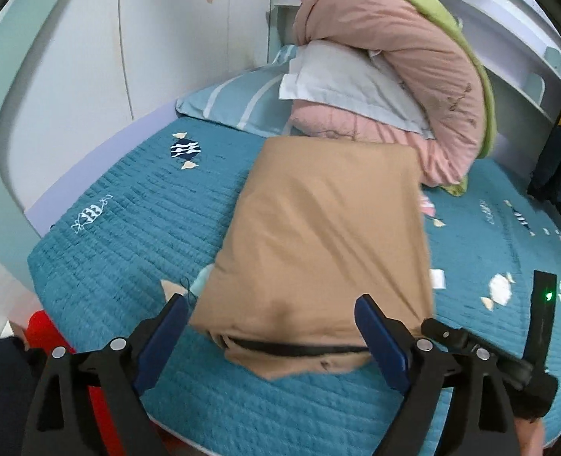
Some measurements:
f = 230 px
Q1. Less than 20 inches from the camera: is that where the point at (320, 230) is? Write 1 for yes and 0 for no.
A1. 1

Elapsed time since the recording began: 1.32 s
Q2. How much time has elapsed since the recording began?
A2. The elapsed time is 1.32 s.

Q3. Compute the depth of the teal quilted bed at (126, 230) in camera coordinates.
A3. 11.8 inches

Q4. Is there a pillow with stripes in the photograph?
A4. Yes, there is.

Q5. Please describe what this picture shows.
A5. A folded tan item lies on a teal quilted bed cover, with bedding piled behind it and black gripper jaws in the foreground.

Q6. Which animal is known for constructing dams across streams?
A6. The beaver.

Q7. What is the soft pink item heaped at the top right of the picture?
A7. It appears to be a folded pink duvet.

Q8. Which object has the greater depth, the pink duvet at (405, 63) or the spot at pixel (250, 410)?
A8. the pink duvet at (405, 63)

